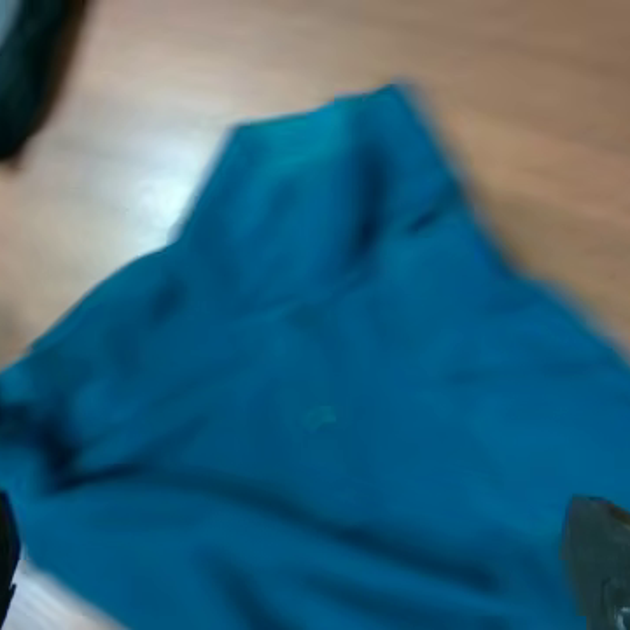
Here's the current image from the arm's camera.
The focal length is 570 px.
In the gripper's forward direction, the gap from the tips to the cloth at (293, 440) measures 8.6 in.
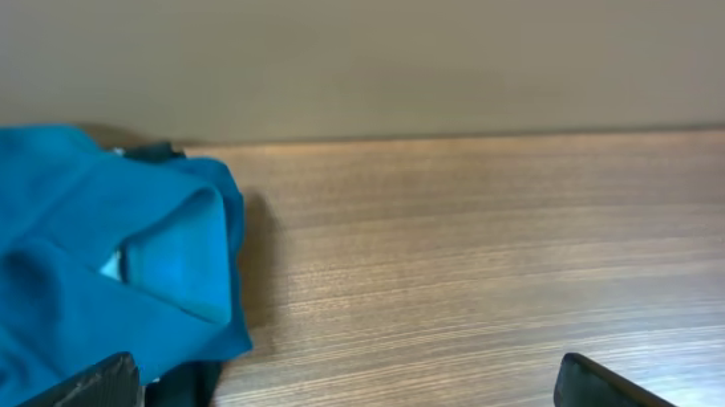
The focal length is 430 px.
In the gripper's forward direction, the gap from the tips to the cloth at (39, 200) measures 8.5 in.
